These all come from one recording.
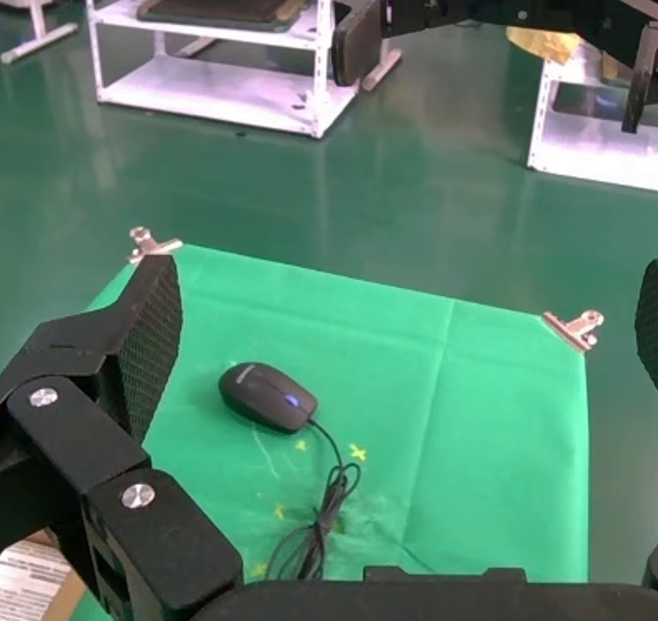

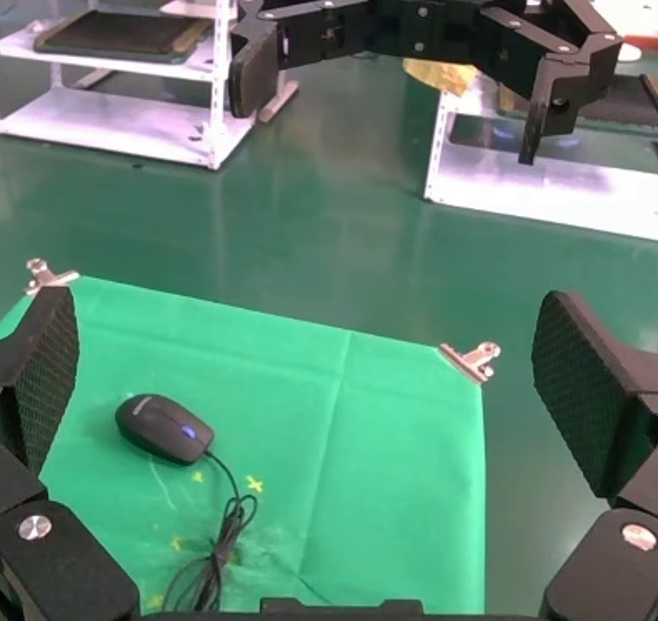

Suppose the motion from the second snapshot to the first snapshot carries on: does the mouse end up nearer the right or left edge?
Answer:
Right
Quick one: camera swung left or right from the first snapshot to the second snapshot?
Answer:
Right
